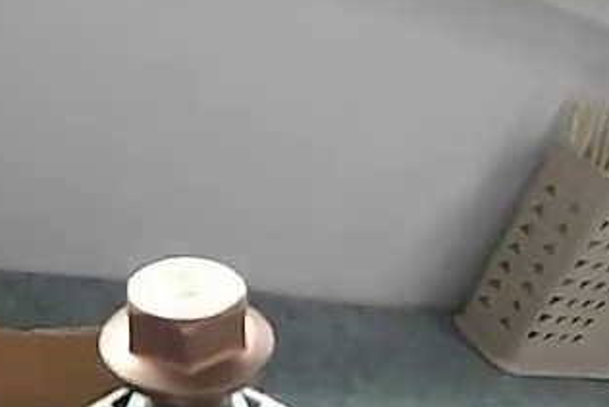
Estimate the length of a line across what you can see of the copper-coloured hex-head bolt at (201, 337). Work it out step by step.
Actual size ~ 2.0 cm
Endpoints: (128, 299), (259, 367)
Size in the image = sqrt((259 - 128)**2 + (367 - 299)**2) = 148 px
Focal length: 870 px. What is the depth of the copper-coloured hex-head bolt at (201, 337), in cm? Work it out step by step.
Depth = focal length * actual size / size in the image = 870 * 2.0 / 148 = 11.8 cm
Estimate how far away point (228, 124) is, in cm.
51.4
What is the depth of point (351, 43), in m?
0.515
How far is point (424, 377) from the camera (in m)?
0.591
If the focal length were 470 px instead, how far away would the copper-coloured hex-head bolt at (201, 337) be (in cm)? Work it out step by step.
Depth = focal length * actual size / size in the image = 470 * 2.0 / 148 = 6.4 cm
